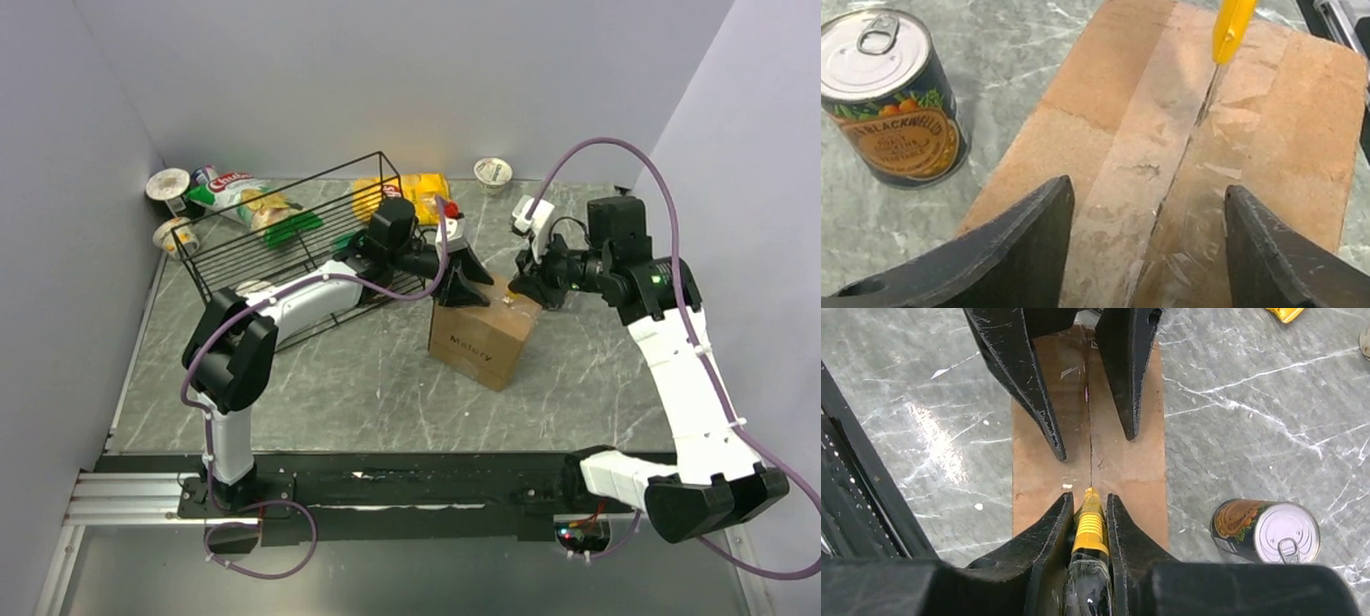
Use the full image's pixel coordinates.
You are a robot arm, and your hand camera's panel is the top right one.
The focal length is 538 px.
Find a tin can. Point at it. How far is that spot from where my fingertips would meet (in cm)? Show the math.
Where the fingertips would meet: at (1145, 197), depth ≈ 14.9 cm
Tin can: at (884, 97), depth ≈ 30.2 cm
Forward = object depth - fingertip depth = 30.2 - 14.9 = 15.3 cm
Right of the fingertips ≈ -15.4 cm
Down from the fingertips ≈ -3.8 cm
Straight-line distance = √(forward² + right² + down²) = √(15.3² + (-15.4)² + (-3.8)²) = 22.0 cm
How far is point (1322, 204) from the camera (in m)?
0.16
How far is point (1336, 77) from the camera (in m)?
0.18
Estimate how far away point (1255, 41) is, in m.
0.19
